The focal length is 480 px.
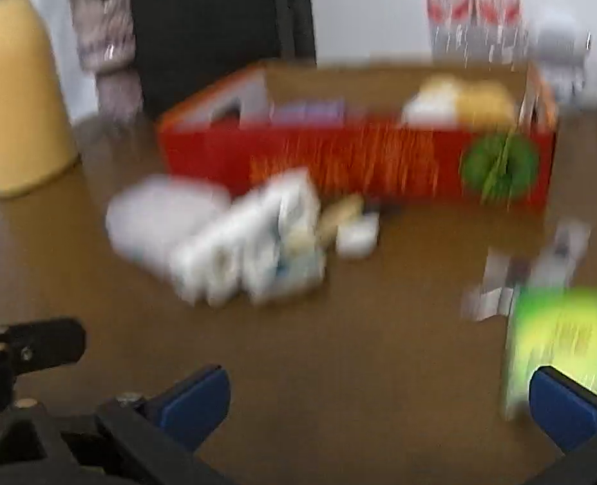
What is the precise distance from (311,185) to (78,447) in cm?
31.9

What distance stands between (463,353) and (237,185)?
0.247m

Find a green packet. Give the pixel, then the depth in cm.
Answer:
(563,340), 19.6 cm

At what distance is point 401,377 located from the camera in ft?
0.734

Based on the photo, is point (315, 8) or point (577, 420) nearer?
point (577, 420)

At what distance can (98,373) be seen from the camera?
0.848ft

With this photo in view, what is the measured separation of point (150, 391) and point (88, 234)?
0.224 metres

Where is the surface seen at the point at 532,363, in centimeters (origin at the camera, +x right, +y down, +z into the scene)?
(10.2, 5.4, 19.0)

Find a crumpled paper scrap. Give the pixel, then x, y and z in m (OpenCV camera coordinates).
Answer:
(529,268), at (0.144, 0.016, 0.276)

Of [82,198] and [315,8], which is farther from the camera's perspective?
[315,8]

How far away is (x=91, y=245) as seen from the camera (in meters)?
0.395

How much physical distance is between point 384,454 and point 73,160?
0.575 metres

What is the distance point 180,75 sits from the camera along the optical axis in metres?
0.659

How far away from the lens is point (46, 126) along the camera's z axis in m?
0.550

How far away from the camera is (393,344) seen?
244 millimetres

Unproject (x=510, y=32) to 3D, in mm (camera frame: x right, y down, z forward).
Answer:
(256, -269, 518)

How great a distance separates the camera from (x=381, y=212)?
0.358 metres

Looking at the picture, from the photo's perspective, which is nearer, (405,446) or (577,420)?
(577,420)

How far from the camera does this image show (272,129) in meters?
0.363
